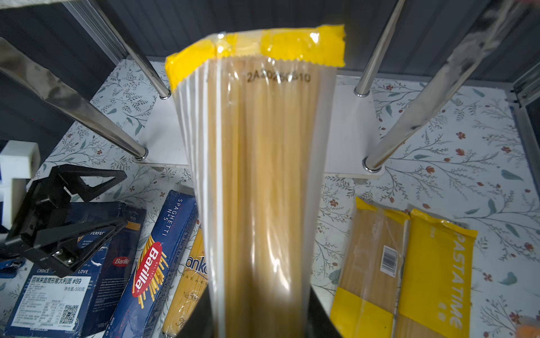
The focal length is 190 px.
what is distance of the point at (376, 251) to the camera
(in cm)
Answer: 30.5 centimetres or so.
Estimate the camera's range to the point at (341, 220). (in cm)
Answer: Depth: 35.9 centimetres.
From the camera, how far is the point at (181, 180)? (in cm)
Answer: 44.2 centimetres, roughly.
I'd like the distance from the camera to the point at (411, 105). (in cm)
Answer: Somewhere near 20.8 centimetres.
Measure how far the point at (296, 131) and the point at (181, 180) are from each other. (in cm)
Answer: The distance is about 42.6 centimetres.
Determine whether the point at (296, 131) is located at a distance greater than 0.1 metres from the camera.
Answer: No
